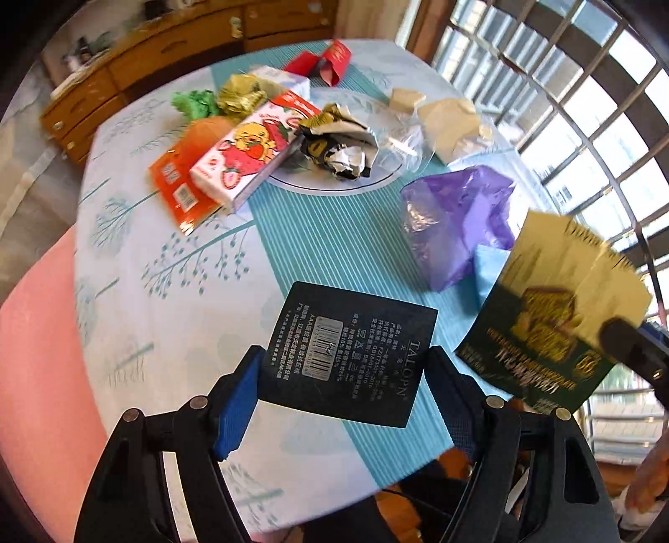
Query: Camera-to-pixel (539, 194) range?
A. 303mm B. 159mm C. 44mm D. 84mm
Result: A. 303mm
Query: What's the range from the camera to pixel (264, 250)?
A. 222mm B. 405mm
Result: A. 222mm
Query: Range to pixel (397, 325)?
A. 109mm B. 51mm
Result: A. 109mm
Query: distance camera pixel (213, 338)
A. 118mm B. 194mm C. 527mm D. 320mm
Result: B. 194mm
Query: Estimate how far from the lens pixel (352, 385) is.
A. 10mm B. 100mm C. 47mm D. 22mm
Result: B. 100mm
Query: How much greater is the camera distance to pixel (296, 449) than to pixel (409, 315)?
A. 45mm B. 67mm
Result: B. 67mm
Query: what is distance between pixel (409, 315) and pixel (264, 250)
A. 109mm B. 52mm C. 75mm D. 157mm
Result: D. 157mm
